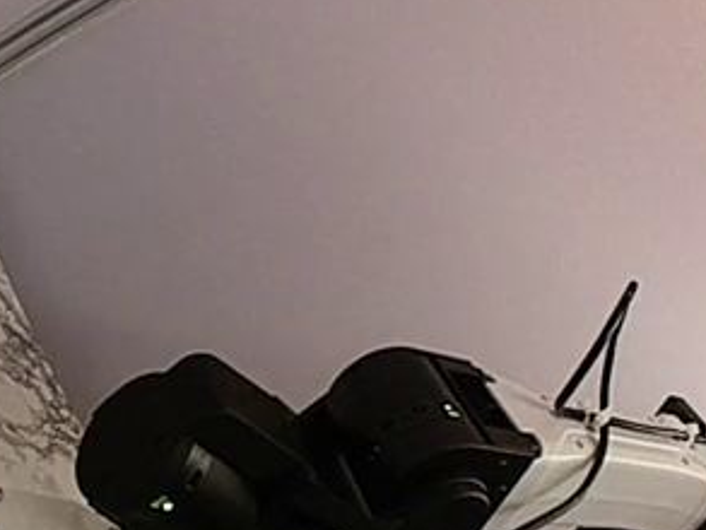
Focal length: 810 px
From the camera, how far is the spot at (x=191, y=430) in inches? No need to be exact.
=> Roughly 11 inches
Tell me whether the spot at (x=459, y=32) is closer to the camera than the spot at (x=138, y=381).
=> No
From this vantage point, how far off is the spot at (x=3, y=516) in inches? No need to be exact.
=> Roughly 13 inches
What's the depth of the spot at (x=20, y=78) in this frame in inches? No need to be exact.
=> Roughly 33 inches
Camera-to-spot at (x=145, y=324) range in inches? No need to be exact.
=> Roughly 31 inches
